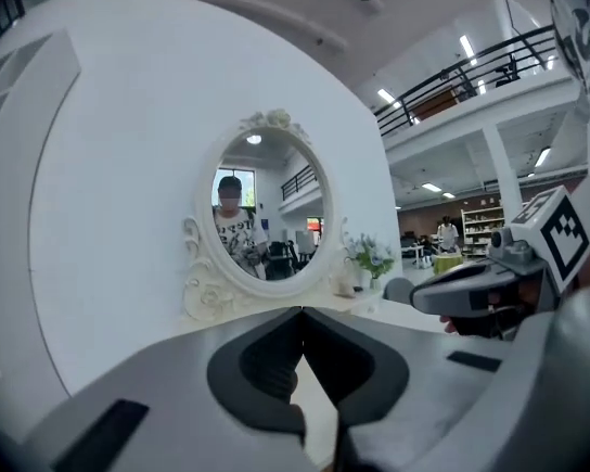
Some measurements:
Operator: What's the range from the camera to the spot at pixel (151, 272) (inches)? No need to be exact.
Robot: Its depth is about 15 in.
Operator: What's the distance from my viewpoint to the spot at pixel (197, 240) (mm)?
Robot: Around 432 mm.
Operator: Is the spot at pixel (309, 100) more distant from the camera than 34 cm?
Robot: yes
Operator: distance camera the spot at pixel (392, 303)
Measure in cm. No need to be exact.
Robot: The depth is 68 cm.
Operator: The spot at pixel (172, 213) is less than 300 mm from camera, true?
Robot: no
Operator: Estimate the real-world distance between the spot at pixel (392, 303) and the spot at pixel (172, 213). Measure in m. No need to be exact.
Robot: The distance is about 0.94 m.
